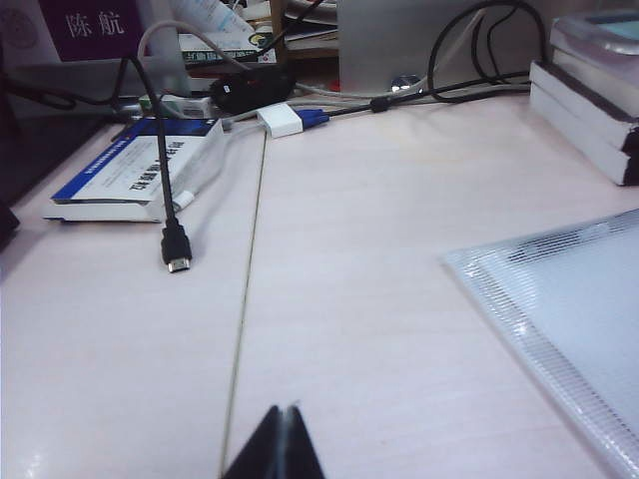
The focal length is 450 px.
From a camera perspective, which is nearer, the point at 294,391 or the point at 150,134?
the point at 294,391

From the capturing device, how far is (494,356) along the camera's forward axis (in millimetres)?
259

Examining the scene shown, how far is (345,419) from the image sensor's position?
23.3 centimetres

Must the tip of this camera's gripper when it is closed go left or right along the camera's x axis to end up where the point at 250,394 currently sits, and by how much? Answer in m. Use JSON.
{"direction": "left", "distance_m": 0.033}

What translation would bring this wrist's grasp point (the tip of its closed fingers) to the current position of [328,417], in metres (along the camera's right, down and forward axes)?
(0.010, 0.054, 0.140)

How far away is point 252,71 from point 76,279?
36.4 cm

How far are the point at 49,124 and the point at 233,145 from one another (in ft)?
0.807

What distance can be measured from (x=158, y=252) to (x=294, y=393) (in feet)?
0.580

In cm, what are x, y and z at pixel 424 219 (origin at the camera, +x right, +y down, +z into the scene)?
(8.0, -1.8, 37.6)

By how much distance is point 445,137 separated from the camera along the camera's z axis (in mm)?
502

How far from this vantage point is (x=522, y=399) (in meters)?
0.237

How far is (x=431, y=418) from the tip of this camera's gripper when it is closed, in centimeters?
15.8

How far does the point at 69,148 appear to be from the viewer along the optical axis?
1.685 ft

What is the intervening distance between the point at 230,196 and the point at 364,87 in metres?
0.282

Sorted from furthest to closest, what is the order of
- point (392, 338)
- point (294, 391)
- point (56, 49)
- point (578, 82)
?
1. point (56, 49)
2. point (578, 82)
3. point (392, 338)
4. point (294, 391)

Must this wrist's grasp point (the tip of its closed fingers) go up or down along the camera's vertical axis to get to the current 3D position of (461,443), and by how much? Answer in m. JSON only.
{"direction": "down", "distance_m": 0.060}

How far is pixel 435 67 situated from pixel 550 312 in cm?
40.0

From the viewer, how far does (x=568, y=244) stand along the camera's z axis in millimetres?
337

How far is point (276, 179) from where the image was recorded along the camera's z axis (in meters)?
0.448

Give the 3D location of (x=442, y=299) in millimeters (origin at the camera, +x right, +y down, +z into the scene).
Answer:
(76, 39, 299)

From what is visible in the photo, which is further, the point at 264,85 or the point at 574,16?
the point at 264,85

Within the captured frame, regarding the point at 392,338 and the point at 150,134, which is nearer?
the point at 392,338

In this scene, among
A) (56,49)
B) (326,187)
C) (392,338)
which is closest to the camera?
(392,338)

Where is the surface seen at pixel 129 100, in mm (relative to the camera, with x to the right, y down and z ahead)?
(-255, -181, 586)

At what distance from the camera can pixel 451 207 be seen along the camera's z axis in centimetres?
38.8

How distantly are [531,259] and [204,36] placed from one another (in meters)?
0.492

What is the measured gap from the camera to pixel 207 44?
0.595 meters
